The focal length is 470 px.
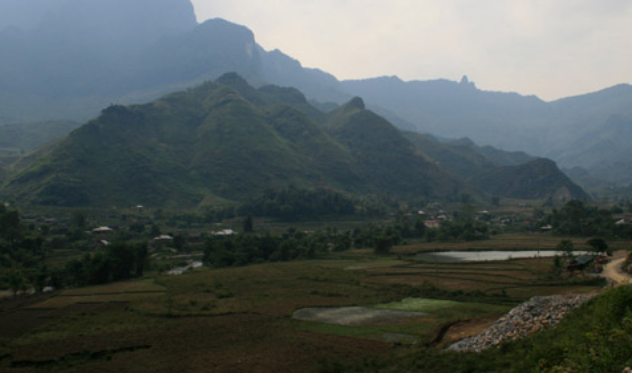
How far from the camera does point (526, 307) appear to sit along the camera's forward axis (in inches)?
994

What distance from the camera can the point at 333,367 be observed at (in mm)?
22781

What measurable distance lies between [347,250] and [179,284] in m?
34.9

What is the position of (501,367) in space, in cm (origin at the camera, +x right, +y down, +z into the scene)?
(706, 689, 1689)

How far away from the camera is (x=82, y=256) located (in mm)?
63156

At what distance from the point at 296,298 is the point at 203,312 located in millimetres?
8692

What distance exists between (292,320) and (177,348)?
899 cm

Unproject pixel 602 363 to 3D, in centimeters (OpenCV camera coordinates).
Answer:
(508, 314, 771)

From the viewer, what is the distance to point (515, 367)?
13.6 metres

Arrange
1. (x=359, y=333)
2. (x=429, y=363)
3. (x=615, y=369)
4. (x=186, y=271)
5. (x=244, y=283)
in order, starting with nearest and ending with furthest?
1. (x=615, y=369)
2. (x=429, y=363)
3. (x=359, y=333)
4. (x=244, y=283)
5. (x=186, y=271)

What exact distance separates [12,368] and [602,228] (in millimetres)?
81802

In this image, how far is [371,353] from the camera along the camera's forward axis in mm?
25268

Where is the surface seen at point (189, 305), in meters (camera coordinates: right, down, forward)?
(-10.39, 9.97, 39.30)

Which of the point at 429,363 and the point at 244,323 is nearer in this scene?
the point at 429,363

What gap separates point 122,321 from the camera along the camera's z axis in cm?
3460

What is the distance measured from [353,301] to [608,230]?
57.6 meters

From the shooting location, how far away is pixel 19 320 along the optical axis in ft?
120

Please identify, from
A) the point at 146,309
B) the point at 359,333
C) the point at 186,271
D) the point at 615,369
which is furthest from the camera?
the point at 186,271

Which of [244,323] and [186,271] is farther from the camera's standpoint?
[186,271]

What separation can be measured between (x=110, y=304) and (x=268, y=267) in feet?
74.6

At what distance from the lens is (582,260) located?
45.8 metres

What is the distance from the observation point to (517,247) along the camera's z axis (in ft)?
230

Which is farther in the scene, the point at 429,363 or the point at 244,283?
the point at 244,283
